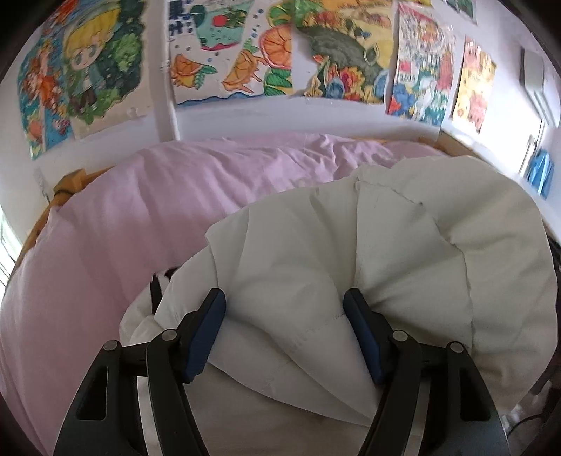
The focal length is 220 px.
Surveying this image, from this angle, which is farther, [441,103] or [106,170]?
[441,103]

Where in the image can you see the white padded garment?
[403, 253]

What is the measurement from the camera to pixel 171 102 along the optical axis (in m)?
0.363

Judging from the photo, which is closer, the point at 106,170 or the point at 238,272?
the point at 238,272

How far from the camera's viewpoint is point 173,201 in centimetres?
24.8

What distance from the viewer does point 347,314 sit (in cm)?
10.5

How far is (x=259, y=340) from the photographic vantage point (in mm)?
102

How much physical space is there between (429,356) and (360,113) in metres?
0.577

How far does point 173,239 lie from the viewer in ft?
0.716

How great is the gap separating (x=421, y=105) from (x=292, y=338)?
0.718 meters

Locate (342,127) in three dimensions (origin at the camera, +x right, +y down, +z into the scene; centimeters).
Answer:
(16.0, -28.5, 49.8)

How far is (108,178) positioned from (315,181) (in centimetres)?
34.1

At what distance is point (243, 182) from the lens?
0.287m

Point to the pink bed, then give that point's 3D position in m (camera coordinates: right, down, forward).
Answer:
(147, 218), at (-0.164, -0.023, 0.227)

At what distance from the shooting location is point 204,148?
334 millimetres

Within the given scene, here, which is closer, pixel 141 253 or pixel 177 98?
pixel 141 253

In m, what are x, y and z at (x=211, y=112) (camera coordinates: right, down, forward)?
(-0.157, -0.277, 0.406)

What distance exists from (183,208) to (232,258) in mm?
154

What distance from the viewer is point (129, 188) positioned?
0.816 ft
